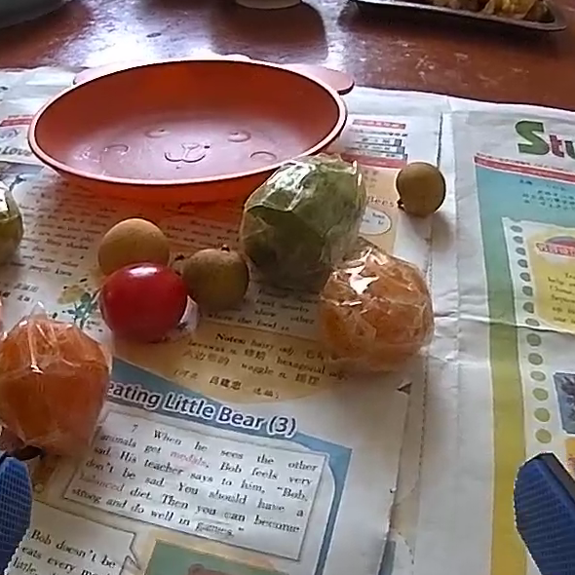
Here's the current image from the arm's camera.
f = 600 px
> Find the distance between the green fruit seen at 211,274 and the camera.
1) 21 cm 2) 12 cm
1) 21 cm
> Check which of the red tomato seen at 141,296 and the orange plate seen at 163,129 is farther from the camera.
1) the red tomato 2) the orange plate
2) the orange plate
> will need to grip the green fruit seen at 211,274, how wide is it
1) 4 cm 2) 16 cm 3) 2 cm 4) 9 cm
3) 2 cm
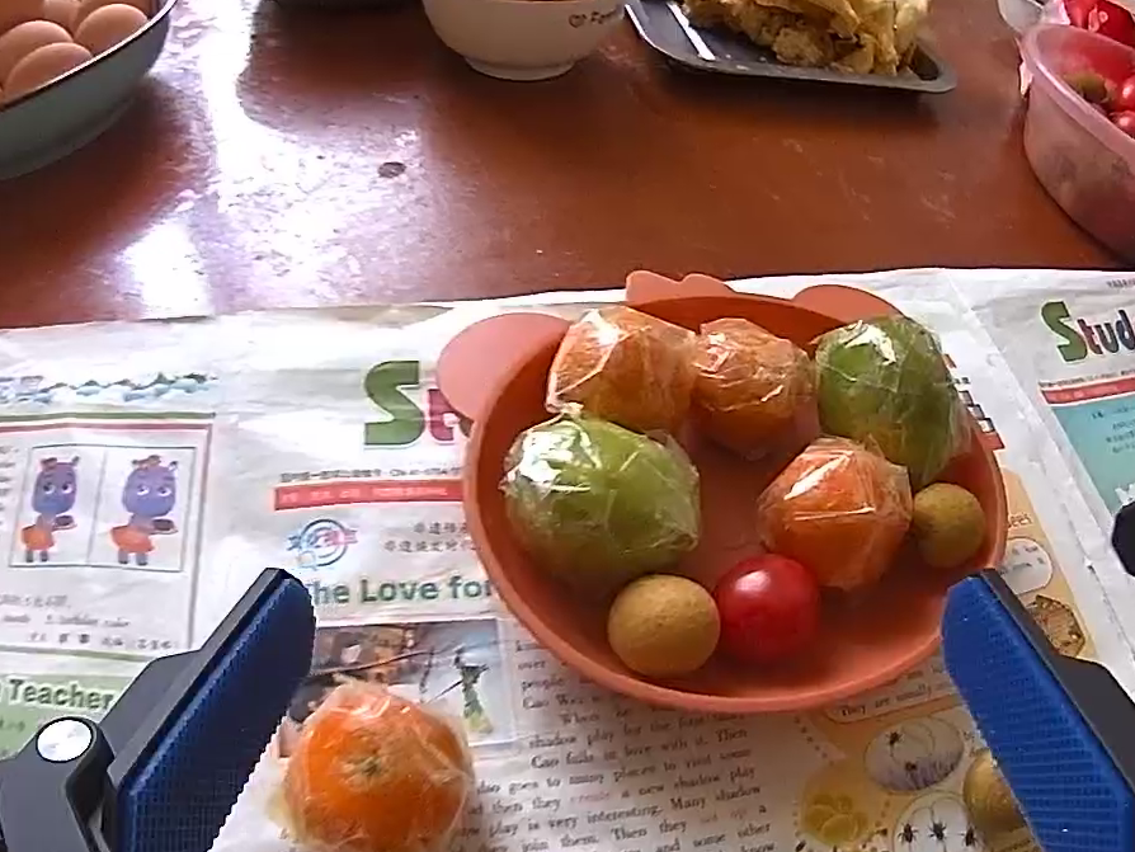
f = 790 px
> Find the distance between the orange bowl seen at 881,632 and the camera.
1) 20 cm 2) 51 cm 3) 32 cm
1) 20 cm
> Check which of the plastic-wrapped orange seen at 381,776 and the green fruit seen at 599,500 is farther from the camera.
1) the green fruit 2) the plastic-wrapped orange
1) the green fruit
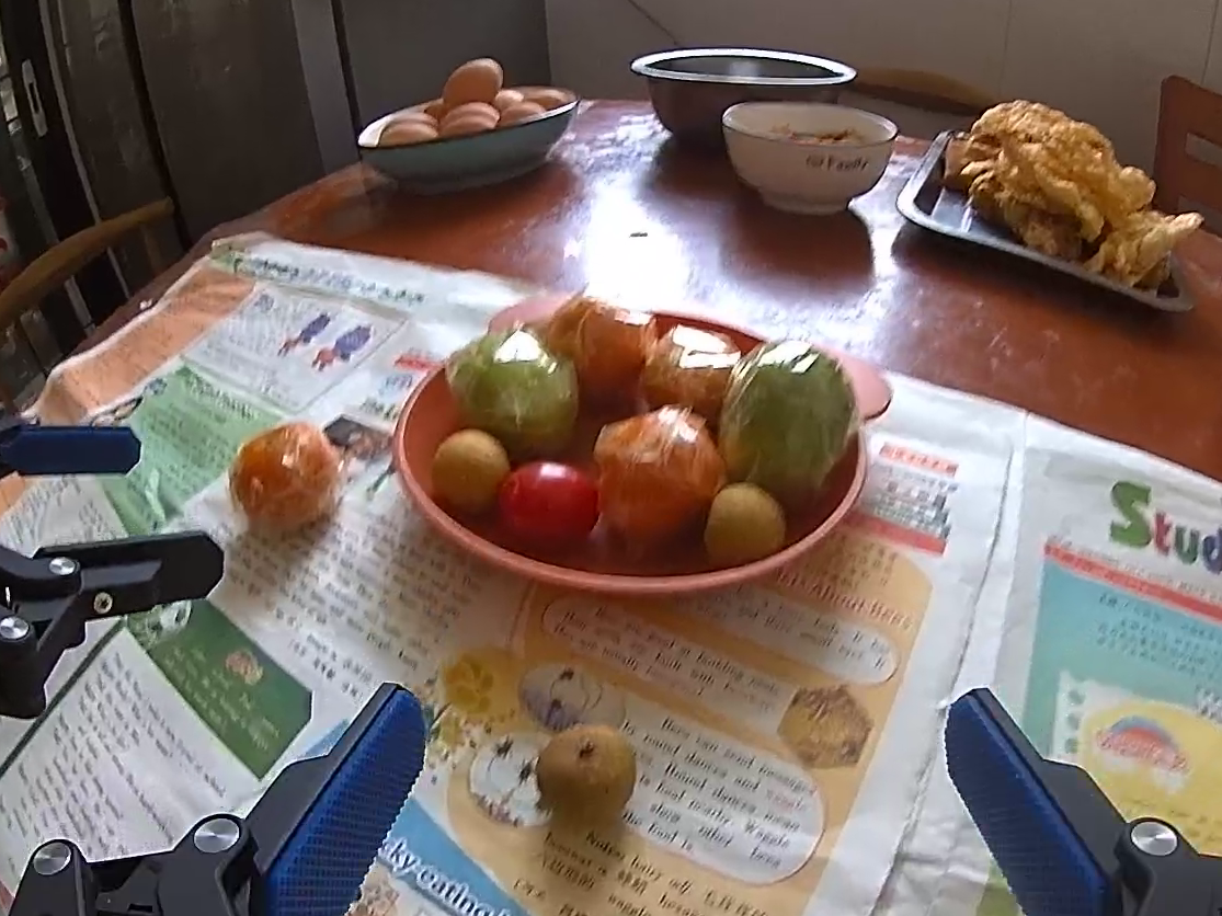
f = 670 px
> Find the distance between the white bowl seen at 803,178 and the camera.
1) 17 cm 2) 173 cm 3) 37 cm 4) 80 cm
3) 37 cm
> Check which of the small brownish round fruit seen at 584,776 and the cherry tomato seen at 548,504 is farther from the camera.
1) the cherry tomato 2) the small brownish round fruit
1) the cherry tomato
